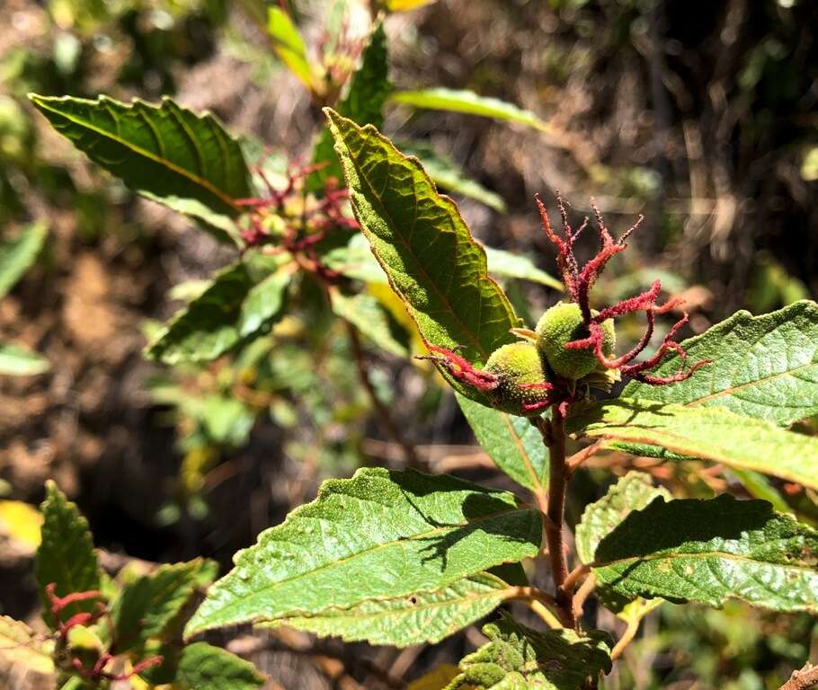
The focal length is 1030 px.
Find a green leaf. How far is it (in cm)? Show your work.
Pixel: (371, 546)
Endpoints: (191, 619), (533, 508)
Span in pixels = sqrt((533 - 191)^2 + (619 - 508)^2) = 360 px
Physical span ≈ 4.0 cm
Depth = focal length * physical span / span in pixels = 1030 * 4.0 / 360 = 11.4 cm
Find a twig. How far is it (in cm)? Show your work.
Pixel: (557, 509)
Endpoints: (554, 405), (563, 624)
Span in pixels = sqrt((563 - 554)^2 + (624 - 405)^2) = 219 px
Physical span ≈ 2.6 cm
Depth = focal length * physical span / span in pixels = 1030 * 2.6 / 219 = 12.2 cm
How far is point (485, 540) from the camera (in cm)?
12.0
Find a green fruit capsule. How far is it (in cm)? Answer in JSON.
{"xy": [568, 331], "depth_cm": 10.6}
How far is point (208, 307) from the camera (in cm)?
16.1
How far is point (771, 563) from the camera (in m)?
0.11
